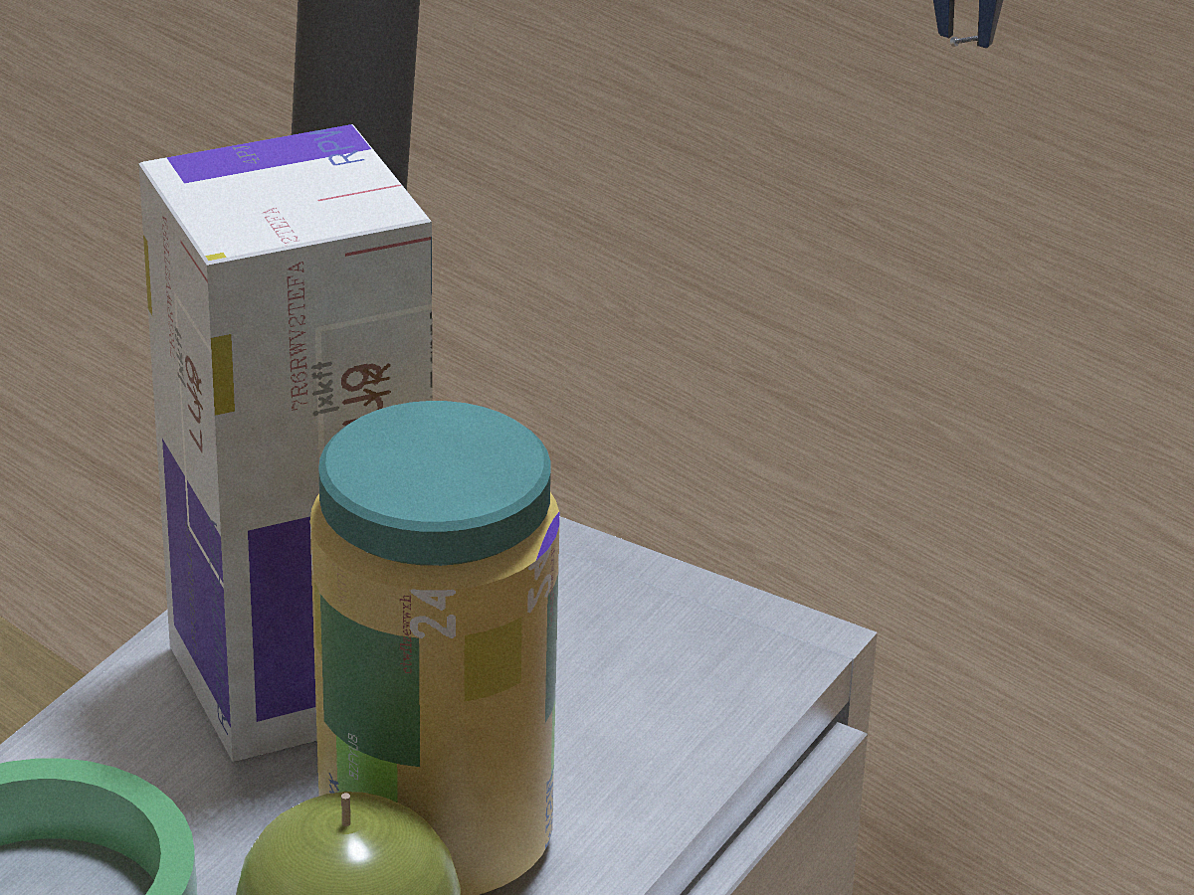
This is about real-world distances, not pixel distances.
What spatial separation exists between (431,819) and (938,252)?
3379 millimetres

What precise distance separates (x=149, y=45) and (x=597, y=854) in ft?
12.733

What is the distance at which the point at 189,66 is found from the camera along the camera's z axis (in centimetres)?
463.3

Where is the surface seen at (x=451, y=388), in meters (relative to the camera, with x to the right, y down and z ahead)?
(-0.186, -0.076, 3.888)

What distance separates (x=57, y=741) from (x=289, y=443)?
141mm

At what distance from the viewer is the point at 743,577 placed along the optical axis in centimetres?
356.0

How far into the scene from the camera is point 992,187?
437.5cm

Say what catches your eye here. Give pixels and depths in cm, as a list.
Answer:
- jar [440,627]: 85.9 cm

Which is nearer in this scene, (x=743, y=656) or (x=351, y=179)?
(x=351, y=179)

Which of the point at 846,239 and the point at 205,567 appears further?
the point at 846,239

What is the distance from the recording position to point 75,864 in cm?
93.3

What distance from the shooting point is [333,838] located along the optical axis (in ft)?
2.810

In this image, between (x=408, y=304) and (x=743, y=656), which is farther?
(x=743, y=656)

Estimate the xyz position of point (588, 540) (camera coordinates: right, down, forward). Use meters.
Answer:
(-0.003, 0.033, 1.083)

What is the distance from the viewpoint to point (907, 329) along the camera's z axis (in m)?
4.038

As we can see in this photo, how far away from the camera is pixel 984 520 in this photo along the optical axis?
12.042ft

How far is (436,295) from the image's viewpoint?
408.0 cm

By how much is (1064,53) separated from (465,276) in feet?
3.827
